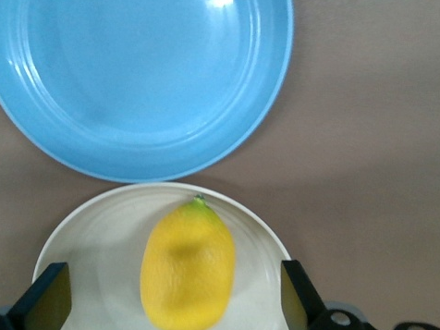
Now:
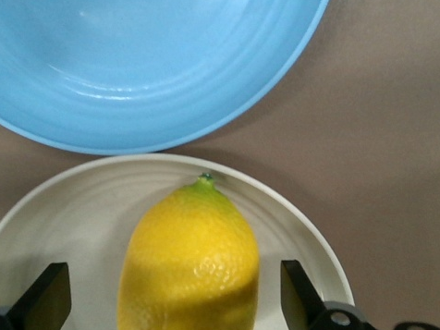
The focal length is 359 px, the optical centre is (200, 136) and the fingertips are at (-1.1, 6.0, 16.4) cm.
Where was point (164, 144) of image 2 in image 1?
[171, 176]
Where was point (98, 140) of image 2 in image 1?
[126, 172]
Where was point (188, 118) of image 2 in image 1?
[188, 157]
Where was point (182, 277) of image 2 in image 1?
[184, 266]
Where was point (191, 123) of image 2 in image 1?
[191, 161]
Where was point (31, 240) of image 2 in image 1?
[74, 240]
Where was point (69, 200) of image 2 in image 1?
[102, 211]
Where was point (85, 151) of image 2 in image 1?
[116, 180]
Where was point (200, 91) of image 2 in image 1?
[197, 138]
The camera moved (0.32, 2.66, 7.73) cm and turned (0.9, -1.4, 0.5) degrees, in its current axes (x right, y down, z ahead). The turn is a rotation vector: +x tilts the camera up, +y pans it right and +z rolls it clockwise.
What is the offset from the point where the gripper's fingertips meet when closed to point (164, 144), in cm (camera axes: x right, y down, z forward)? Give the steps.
Match in image 1: (171, 176)
Lens distortion: small
Without the rotation = (171, 176) rotated by (-0.9, 1.4, -0.5) degrees = (180, 182)
Parallax in y = 182 - 144 = 38 px
Pixels from centre = 182 - 136 = 46 px
Depth = (focal length × move down - pixels from centre × move ahead) / parallax = (359 × 2.66 - 46 × 7.73) / 38 = (954.94 - 355.58) / 38 = 599.36 / 38 = 15.8 cm
Right of the camera = (x - centre x) × depth / focal length = (164 - 200) × 15.8 / 359 = -1.6 cm
Down from the camera = (y - centre y) × depth / focal length = (144 - 136) × 15.8 / 359 = 0.4 cm
From the fingertips = (right, down, depth) - fingertips = (-1.6, 0.4, 15.8) - (-1.1, 6.0, 16.4) = (-0.5, -5.6, -0.6) cm
If I closed now, would that point be between the fingertips? no
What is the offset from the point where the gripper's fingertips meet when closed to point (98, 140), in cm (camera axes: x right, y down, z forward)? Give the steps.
Match in image 1: (126, 172)
Lens distortion: small
Without the rotation = (126, 172) rotated by (-0.9, 1.4, -0.5) degrees = (135, 178)
Parallax in y = 178 - 140 = 38 px
Pixels from centre = 178 - 136 = 42 px
Depth = (focal length × move down - pixels from centre × move ahead) / parallax = (359 × 2.66 - 42 × 7.73) / 38 = (954.94 - 324.66) / 38 = 630.28 / 38 = 16.6 cm
Right of the camera = (x - centre x) × depth / focal length = (98 - 200) × 16.6 / 359 = -4.7 cm
Down from the camera = (y - centre y) × depth / focal length = (140 - 136) × 16.6 / 359 = 0.2 cm
From the fingertips = (right, down, depth) - fingertips = (-4.7, 0.2, 16.6) - (-1.1, 6.0, 16.4) = (-3.6, -5.8, 0.2) cm
If I closed now, would that point be between the fingertips? no
